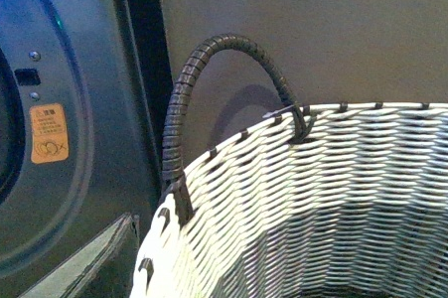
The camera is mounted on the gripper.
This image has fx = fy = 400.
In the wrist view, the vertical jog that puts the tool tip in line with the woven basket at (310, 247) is 25.2 centimeters down.
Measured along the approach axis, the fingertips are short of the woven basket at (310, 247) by 23.0 centimeters.
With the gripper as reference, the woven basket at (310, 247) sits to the right.
